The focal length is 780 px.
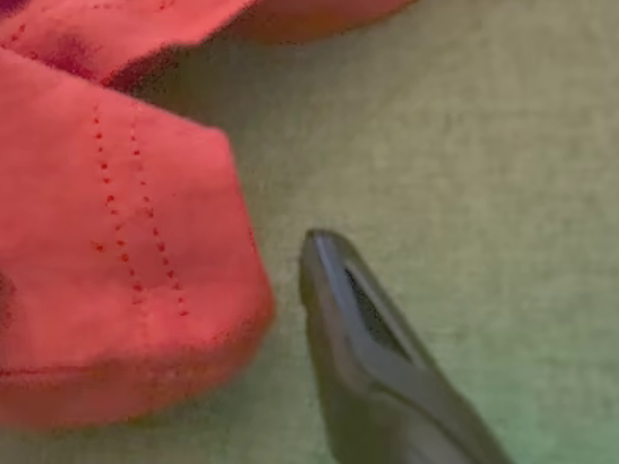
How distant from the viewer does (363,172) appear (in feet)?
0.43

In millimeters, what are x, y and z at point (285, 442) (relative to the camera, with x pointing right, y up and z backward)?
(-4, -28, -106)

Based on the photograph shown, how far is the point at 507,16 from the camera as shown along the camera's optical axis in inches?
5.77

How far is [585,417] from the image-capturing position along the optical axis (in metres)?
0.11

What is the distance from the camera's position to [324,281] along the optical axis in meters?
0.10

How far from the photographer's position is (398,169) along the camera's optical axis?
129 mm

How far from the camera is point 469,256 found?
11.9 cm

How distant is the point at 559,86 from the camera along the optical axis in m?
0.14

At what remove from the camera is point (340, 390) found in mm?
85

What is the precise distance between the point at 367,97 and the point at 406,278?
37 millimetres

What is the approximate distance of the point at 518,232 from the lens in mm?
121

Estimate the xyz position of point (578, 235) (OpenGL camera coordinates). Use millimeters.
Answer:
(36, 0, -120)

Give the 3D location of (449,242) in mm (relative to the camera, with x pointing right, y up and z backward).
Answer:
(20, -1, -121)

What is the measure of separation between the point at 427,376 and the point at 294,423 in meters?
0.03
